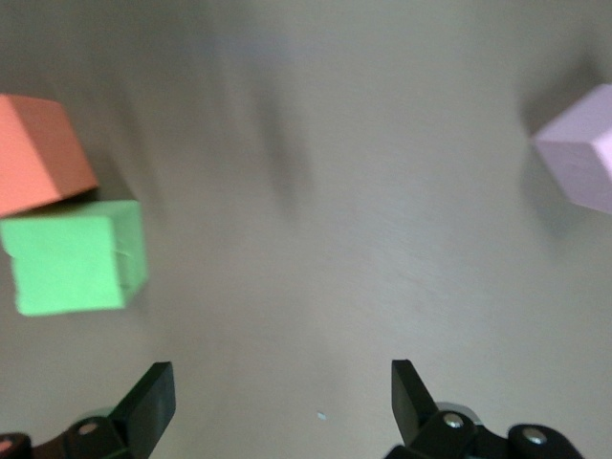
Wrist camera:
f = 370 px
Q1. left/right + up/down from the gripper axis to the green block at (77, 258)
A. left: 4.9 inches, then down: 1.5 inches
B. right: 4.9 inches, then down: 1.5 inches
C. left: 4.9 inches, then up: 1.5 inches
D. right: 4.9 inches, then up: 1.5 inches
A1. C. left: 4.9 inches, then up: 1.5 inches

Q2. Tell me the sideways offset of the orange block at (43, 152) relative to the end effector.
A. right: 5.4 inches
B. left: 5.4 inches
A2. B. left: 5.4 inches

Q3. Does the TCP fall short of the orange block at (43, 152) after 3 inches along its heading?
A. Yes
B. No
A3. B. No

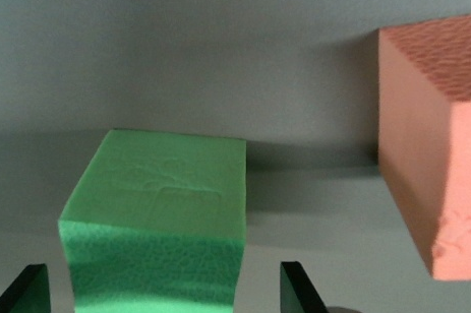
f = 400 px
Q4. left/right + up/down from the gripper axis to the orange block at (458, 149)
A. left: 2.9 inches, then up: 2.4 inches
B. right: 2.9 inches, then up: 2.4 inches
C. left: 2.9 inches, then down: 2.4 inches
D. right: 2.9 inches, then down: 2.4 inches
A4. B. right: 2.9 inches, then up: 2.4 inches

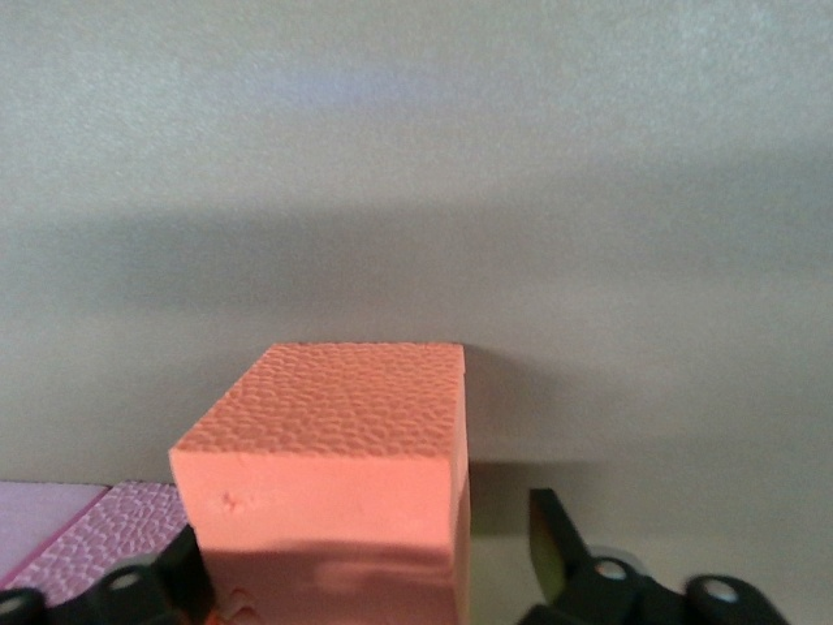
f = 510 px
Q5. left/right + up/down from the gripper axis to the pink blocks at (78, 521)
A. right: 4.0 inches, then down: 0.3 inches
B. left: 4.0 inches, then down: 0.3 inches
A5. B. left: 4.0 inches, then down: 0.3 inches

